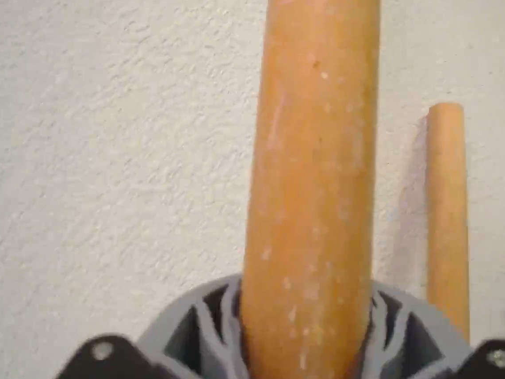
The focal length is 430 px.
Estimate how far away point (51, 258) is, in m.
0.237
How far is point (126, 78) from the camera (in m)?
0.263
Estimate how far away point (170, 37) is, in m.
0.277
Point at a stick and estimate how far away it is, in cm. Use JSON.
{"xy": [306, 278], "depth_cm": 9.4}
